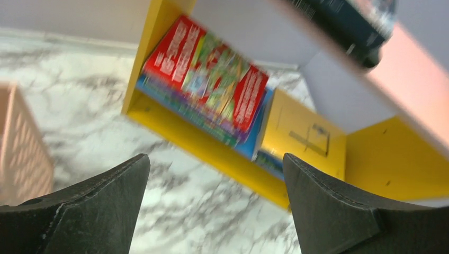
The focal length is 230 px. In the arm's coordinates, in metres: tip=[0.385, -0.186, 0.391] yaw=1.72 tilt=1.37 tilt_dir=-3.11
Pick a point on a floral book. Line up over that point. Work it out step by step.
Floral book: pixel (212, 79)
Where the gripper would land: (129, 216)
Gap right in the image ≈ 0.069 m
Gap up in the image ≈ 0.204 m
Image right, in the arm's axes = (cos(yaw), sin(yaw)) = (cos(1.72), sin(1.72)) = (-0.149, 0.989)
Image up, in the arm's axes = (-sin(yaw), cos(yaw)) = (-0.989, -0.149)
Move = gap right × image right + gap up × image up = 0.069 × (-0.149, 0.989) + 0.204 × (-0.989, -0.149) = (-0.212, 0.038) m
New position = tip + move = (0.385, -0.186) + (-0.212, 0.038) = (0.173, -0.148) m
Distance to move = √((-0.212)² + 0.038²) = 0.215 m
Lined up to begin with (within 0.02 m)? 0.215 ≥ 0.02, so no
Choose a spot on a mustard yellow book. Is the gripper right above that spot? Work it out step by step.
Mustard yellow book: pixel (298, 133)
Where the gripper would land: (129, 216)
Gap right in the image ≈ 0.270 m
Gap up in the image ≈ 0.152 m
Image right, in the arm's axes = (cos(yaw), sin(yaw)) = (cos(1.72), sin(1.72)) = (-0.149, 0.989)
Image up, in the arm's axes = (-sin(yaw), cos(yaw)) = (-0.989, -0.149)
Move = gap right × image right + gap up × image up = 0.270 × (-0.149, 0.989) + 0.152 × (-0.989, -0.149) = (-0.191, 0.244) m
New position = tip + move = (0.385, -0.186) + (-0.191, 0.244) = (0.194, 0.058) m
Distance to move = √((-0.191)² + 0.244²) = 0.310 m
Lined up (within 0.02 m)? 0.310 ≥ 0.02, so no
